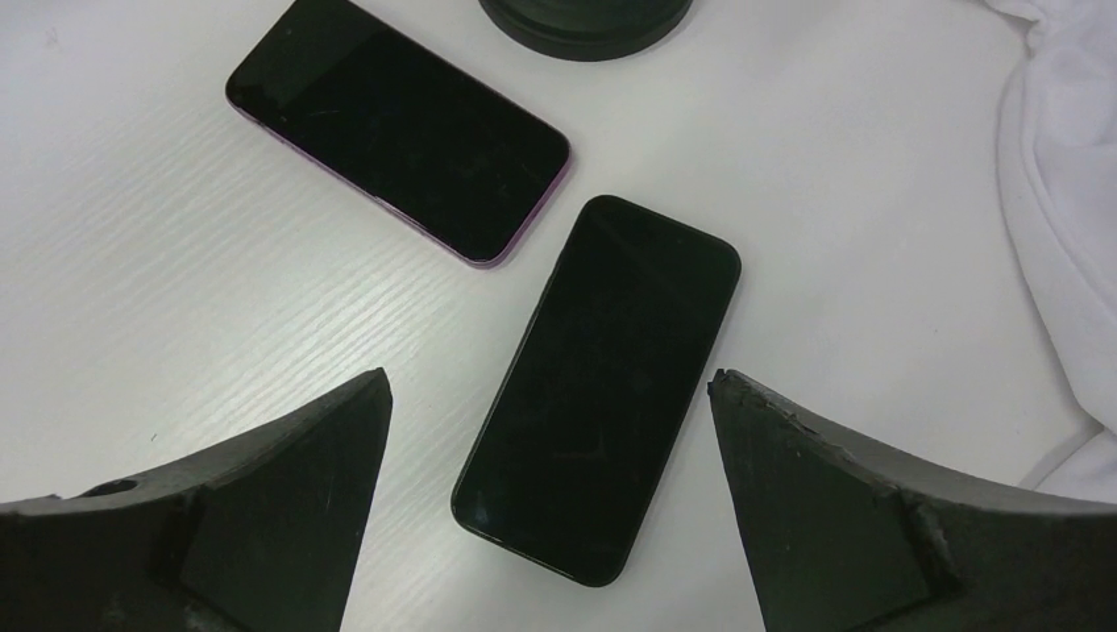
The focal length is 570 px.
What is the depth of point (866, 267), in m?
0.243
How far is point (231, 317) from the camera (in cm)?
23.5
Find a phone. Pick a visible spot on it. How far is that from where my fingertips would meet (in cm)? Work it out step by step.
Where the fingertips would meet: pixel (549, 382), depth ≈ 15.0 cm
Phone: pixel (576, 440), depth ≈ 22.0 cm
Forward = object depth - fingertip depth = 22.0 - 15.0 = 7.0 cm
Right of the fingertips ≈ 1.0 cm
Down from the fingertips ≈ 3.1 cm
Total distance = √(forward² + right² + down²) = √(7.0² + 1.0² + 3.1²) = 7.7 cm
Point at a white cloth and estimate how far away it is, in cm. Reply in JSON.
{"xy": [1057, 152], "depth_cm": 23.8}
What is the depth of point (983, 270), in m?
0.243
